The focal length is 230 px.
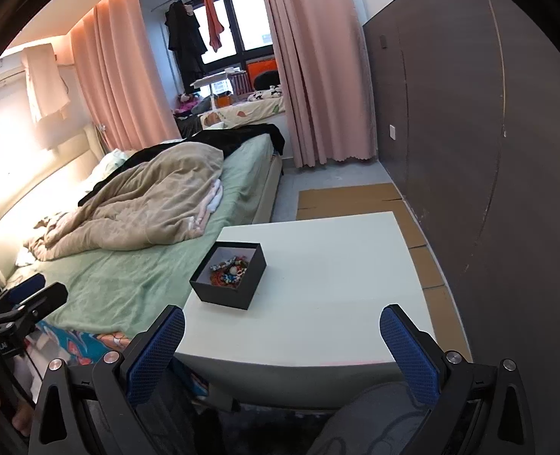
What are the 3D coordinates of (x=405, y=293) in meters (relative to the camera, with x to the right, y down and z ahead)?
(0.209, 0.107, 0.337)

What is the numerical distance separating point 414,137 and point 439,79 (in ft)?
1.365

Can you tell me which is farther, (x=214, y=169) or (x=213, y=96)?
(x=213, y=96)

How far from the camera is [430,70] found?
2.093 feet

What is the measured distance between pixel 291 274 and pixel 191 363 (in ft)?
0.852

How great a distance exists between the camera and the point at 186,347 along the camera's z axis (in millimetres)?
339

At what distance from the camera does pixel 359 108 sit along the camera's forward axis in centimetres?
153.6

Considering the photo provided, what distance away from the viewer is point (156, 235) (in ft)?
1.923

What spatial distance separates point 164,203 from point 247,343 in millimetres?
549

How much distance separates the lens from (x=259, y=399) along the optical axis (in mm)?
491

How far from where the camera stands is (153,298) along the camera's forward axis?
0.456 metres

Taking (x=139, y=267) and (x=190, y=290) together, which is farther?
(x=139, y=267)

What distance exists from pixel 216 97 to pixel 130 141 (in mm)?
995

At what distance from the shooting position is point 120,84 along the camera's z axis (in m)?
1.533

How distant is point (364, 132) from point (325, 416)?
70.82 inches

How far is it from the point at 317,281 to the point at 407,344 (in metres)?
0.342

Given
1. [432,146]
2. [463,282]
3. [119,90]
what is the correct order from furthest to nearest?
1. [119,90]
2. [432,146]
3. [463,282]

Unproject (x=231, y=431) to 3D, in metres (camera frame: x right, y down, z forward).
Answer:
(-0.152, 0.622, 0.503)

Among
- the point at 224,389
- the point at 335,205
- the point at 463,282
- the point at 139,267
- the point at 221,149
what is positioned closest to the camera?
the point at 224,389

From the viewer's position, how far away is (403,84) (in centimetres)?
94.8

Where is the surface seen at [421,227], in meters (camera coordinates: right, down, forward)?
(0.748, -0.009, 1.080)

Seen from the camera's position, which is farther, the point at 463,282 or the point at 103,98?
the point at 103,98

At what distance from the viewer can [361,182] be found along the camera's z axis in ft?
5.267
